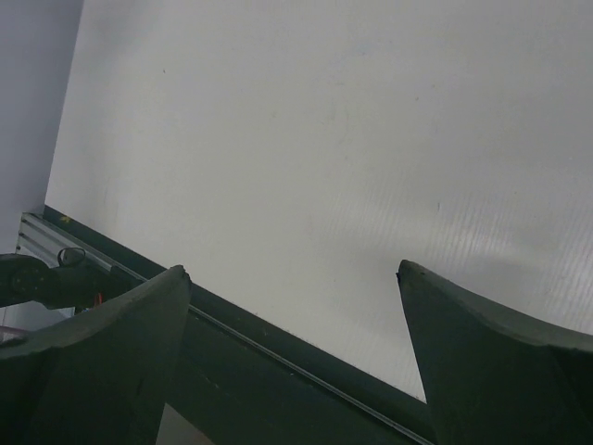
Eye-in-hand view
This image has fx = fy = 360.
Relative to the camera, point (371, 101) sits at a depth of 35.2 cm.
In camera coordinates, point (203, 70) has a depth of 48.3 cm.
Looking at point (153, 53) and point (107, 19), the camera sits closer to point (153, 53).
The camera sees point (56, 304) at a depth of 52.1 cm.
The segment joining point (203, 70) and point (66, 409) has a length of 48.8 cm.
